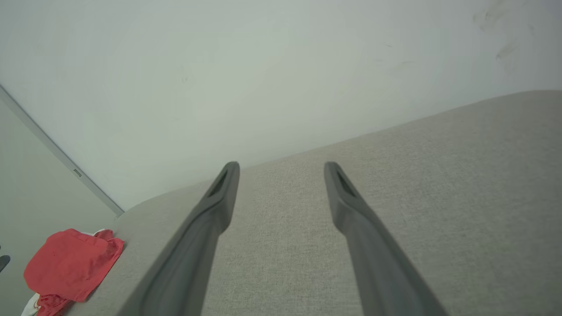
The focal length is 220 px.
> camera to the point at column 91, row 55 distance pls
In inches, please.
24.4 in
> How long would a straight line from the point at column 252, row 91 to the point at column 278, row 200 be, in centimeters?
35.0 cm
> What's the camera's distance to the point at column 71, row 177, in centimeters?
86.2 cm
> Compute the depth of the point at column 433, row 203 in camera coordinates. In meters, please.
0.236 m
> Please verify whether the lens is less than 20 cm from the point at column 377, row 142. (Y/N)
N
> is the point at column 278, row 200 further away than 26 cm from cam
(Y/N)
Y
